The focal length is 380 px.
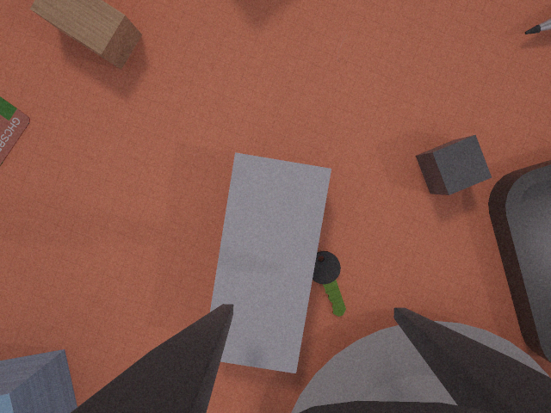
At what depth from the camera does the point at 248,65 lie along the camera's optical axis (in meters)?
0.231

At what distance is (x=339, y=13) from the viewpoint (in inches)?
9.05

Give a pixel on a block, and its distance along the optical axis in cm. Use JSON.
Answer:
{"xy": [269, 258], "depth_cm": 20.2}

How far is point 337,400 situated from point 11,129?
25.6 cm

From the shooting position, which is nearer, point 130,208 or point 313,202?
point 313,202

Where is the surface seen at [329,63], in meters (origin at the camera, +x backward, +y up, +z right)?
(-0.232, 0.086, 0.032)

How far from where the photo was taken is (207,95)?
23.2 cm

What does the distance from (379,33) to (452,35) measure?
4.4 centimetres

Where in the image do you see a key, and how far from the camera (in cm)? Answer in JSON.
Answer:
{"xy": [328, 280], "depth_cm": 23.6}

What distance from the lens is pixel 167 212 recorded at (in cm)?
23.6

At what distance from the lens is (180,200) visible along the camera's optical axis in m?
0.236

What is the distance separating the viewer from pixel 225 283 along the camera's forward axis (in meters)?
0.203

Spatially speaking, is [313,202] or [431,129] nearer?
[313,202]

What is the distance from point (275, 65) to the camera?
231 mm

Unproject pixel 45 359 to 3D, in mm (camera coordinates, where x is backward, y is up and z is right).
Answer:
(-229, -91, -137)

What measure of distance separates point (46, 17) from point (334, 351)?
0.251 meters

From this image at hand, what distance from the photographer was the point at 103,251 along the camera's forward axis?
0.779ft

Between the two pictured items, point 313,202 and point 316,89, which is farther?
point 316,89

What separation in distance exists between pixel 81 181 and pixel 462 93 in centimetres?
23.8
